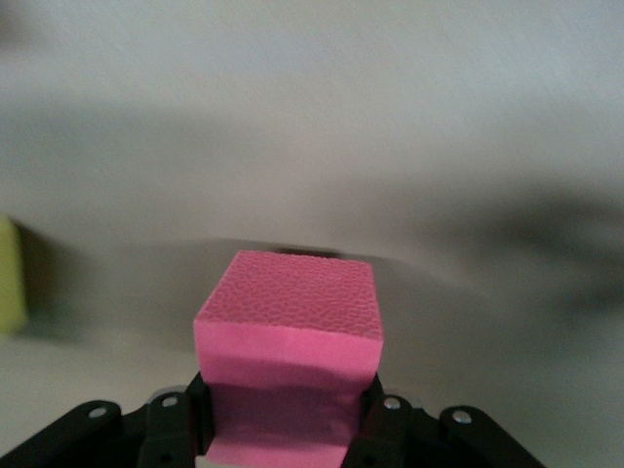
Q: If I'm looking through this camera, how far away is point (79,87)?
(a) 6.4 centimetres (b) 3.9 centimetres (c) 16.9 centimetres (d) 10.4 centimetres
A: (c)
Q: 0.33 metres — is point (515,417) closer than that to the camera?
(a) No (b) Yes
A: (b)
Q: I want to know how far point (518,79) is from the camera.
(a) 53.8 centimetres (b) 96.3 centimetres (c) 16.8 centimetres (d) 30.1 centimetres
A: (c)
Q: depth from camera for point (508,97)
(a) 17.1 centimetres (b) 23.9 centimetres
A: (a)
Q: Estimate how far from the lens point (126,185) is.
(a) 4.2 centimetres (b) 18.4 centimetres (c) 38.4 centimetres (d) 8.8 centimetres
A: (b)
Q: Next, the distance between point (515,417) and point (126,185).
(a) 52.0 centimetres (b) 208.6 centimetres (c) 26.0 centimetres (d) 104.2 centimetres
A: (c)
